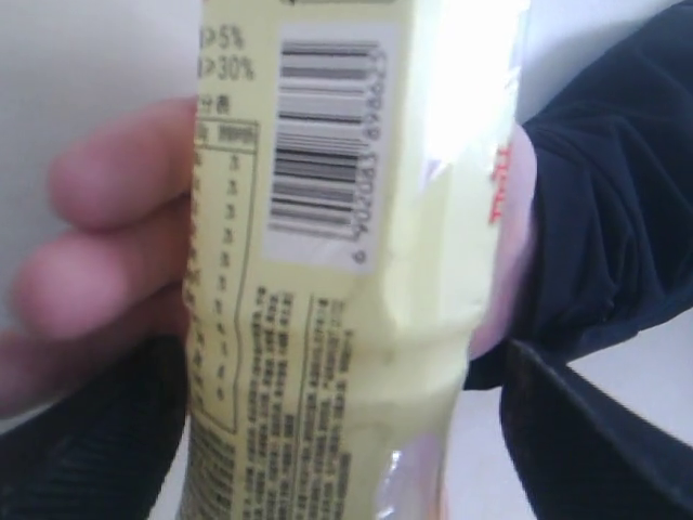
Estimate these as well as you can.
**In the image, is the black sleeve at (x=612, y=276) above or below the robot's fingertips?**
above

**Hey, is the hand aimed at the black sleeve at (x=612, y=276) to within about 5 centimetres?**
no

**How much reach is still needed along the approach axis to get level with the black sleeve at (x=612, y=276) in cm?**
about 6.4 centimetres

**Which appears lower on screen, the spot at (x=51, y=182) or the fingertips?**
the fingertips

